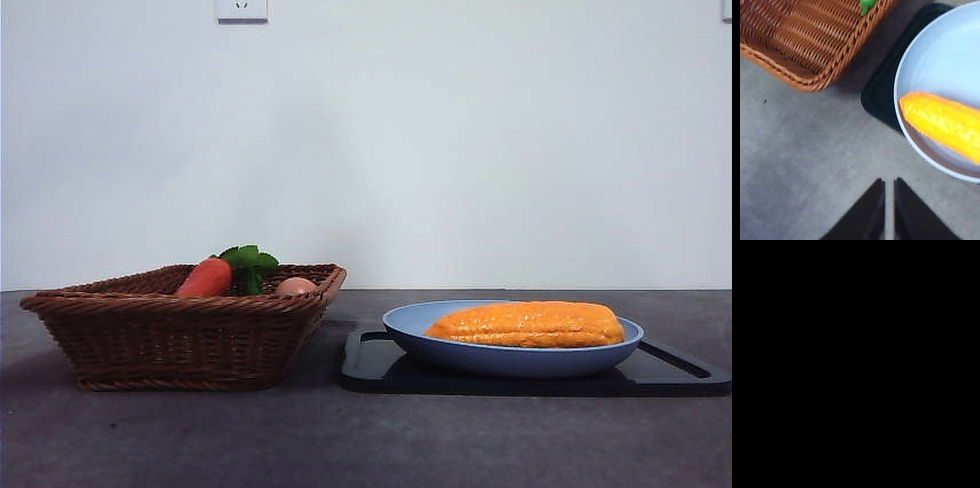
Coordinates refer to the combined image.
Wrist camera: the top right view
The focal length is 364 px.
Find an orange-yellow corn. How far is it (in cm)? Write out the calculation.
Location: (966, 132)
Opposite edges: (955, 151), (976, 109)
Apparent size = sqrt((976 - 955)**2 + (151 - 109)**2) = 47 px
True size ~ 4.5 cm
Depth = focal length * true size / apparent size = 364 * 4.5 / 47 = 34.9 cm
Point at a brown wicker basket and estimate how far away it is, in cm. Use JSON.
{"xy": [809, 29], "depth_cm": 48.5}
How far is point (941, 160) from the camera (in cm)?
36.2
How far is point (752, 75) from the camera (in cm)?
49.8
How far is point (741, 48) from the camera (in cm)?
43.4
